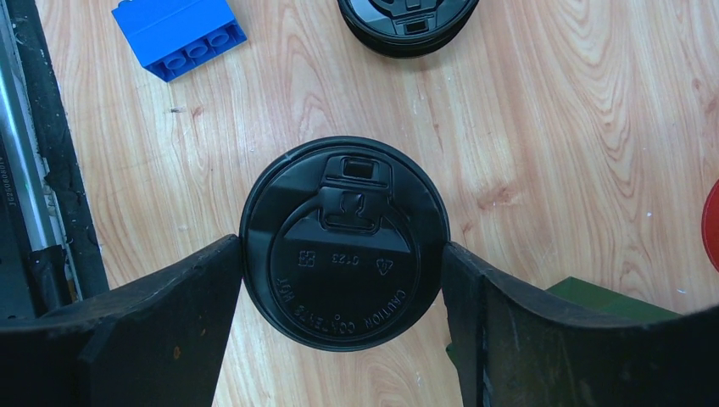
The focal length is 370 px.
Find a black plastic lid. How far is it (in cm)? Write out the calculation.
Position in the image: (345, 226)
Edge pixels: (335, 137), (356, 349)
Size in pixels = sqrt((356 - 335)^2 + (349 - 137)^2) = 213 px
Physical size ≈ 8.1 cm
Depth = focal length * physical size / size in pixels = 370 * 8.1 / 213 = 14.1 cm
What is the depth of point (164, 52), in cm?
22.0
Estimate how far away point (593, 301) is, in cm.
22.7
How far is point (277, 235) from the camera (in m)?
0.13
